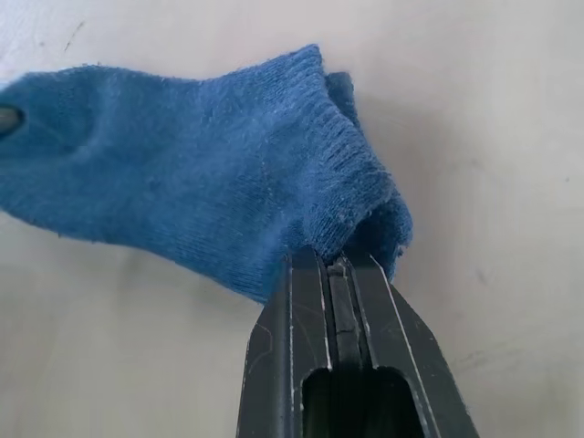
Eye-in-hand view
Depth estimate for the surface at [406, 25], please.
about 5.7 in
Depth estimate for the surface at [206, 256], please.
about 4.5 in
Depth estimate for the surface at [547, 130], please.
about 4.8 in
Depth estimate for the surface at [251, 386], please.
about 2.2 in
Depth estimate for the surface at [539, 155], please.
about 4.7 in
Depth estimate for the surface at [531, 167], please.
about 4.7 in
